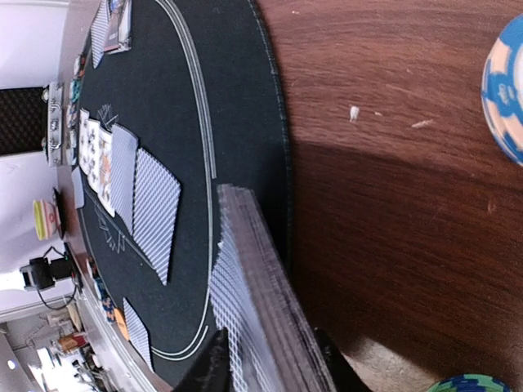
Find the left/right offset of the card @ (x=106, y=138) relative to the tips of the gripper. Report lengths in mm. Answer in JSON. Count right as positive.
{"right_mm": -163}
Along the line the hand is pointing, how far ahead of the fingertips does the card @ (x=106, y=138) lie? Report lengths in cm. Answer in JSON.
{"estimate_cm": 18}
